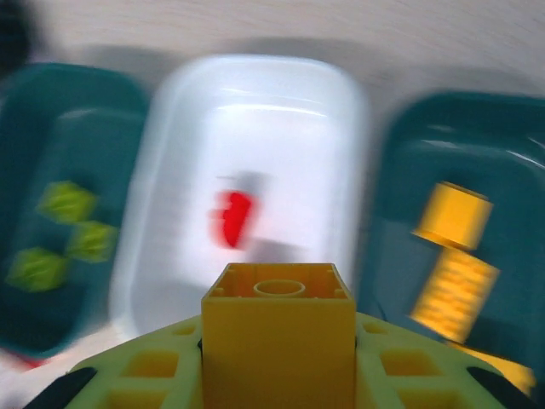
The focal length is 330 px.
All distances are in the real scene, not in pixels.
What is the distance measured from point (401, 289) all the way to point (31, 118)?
1.269ft

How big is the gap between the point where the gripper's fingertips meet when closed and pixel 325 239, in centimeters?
20.7

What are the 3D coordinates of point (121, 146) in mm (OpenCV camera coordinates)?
(-160, -65, 347)

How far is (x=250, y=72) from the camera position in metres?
0.303

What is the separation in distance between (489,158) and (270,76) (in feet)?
0.675

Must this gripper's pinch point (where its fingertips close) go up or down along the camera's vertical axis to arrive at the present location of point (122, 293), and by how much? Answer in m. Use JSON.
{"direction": "down", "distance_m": 0.030}

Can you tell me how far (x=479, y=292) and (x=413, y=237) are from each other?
0.063 meters

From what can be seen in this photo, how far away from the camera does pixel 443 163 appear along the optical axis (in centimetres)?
29.0

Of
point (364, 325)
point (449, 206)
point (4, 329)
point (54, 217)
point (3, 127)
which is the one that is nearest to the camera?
point (364, 325)

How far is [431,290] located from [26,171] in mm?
400

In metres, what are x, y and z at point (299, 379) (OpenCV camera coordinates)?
(0.005, 0.033, 0.064)

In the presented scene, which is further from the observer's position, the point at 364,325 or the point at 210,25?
the point at 210,25

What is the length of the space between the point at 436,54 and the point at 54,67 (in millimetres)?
361

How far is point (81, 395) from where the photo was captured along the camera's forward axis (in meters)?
0.054

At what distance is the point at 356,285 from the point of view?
279 mm

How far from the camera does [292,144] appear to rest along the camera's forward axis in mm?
318

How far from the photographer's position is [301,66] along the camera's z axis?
28.5cm

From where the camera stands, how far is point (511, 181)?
27.7 cm

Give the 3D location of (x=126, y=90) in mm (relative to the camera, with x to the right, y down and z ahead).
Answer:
(-142, -113, 319)

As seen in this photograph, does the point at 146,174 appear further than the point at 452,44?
No

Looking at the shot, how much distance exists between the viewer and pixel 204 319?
2.54 inches

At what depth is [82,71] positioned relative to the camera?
1.009 ft

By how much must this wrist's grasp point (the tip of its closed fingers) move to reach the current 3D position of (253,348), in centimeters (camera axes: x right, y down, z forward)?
(-0.5, -0.7, -2.9)

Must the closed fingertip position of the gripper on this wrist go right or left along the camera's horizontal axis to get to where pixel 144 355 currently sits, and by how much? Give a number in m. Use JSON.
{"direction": "left", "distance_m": 0.027}

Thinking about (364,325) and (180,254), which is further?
(180,254)

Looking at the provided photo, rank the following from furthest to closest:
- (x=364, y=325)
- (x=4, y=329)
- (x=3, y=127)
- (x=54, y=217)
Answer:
(x=54, y=217), (x=3, y=127), (x=4, y=329), (x=364, y=325)

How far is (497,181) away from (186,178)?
273mm
